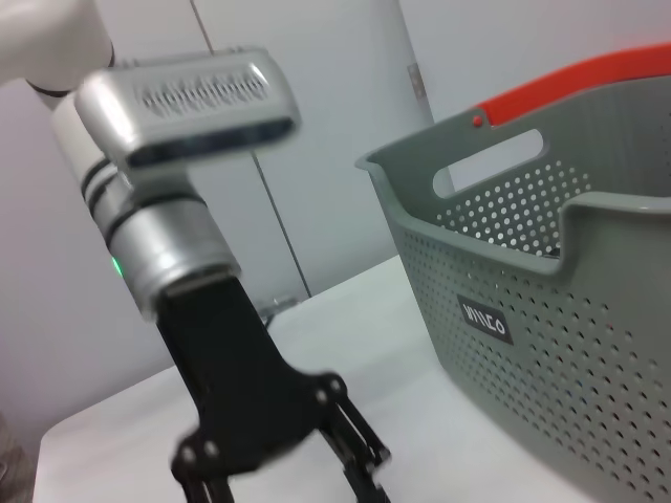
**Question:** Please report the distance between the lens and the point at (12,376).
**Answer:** 81.4 centimeters

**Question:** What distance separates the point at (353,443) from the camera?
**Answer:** 32.8 centimeters

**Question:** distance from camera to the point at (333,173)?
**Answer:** 88.4 centimeters

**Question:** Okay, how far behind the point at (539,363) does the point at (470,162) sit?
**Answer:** 51.7 centimeters

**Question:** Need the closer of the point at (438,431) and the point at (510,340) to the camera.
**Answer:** The point at (510,340)

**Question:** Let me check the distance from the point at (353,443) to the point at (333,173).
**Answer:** 59.4 centimeters

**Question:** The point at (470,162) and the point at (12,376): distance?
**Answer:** 65.7 centimeters

